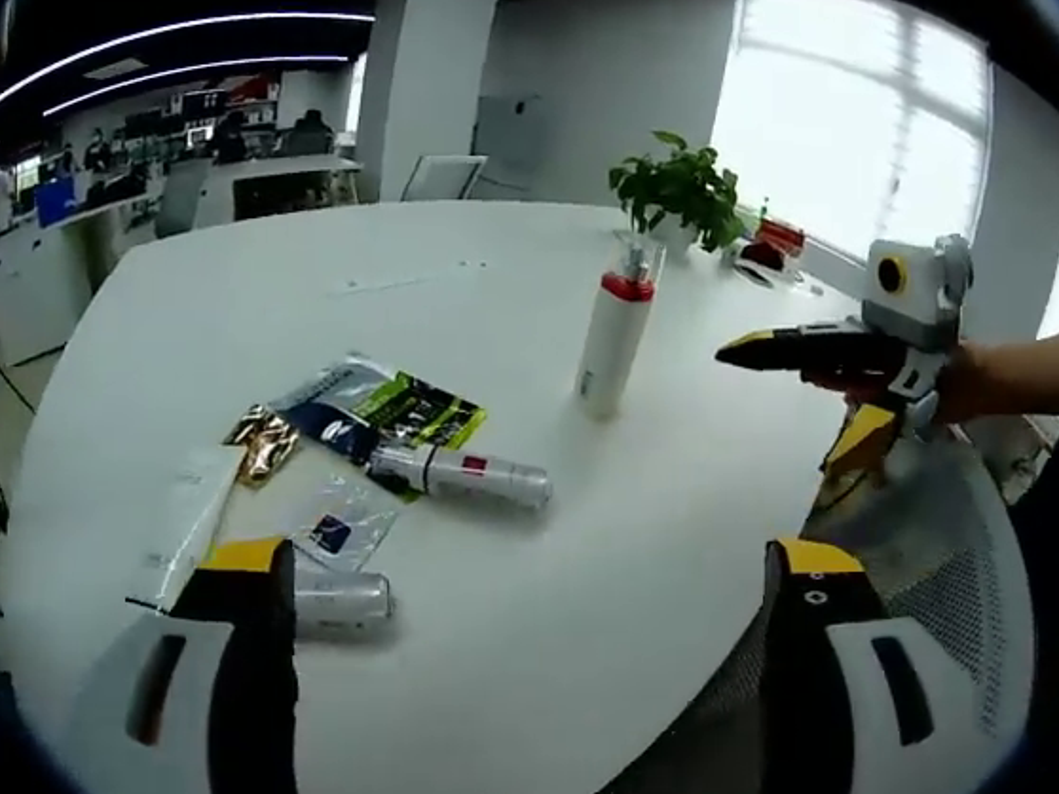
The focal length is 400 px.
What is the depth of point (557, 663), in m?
0.18
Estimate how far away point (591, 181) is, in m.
2.81
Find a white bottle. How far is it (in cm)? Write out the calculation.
Position in the image: (627, 285)
Edges: (590, 320), (642, 333)
Size in pixels = √((642 - 590)² + (333 - 320)²) = 54 px
Real size ≈ 4.5 cm
Distance from the camera = focal length · real size / size in pixels = 400 · 4.5 / 54 = 33.3 cm
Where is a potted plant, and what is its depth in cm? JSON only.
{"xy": [678, 200], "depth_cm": 89.8}
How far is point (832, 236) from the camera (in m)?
1.77
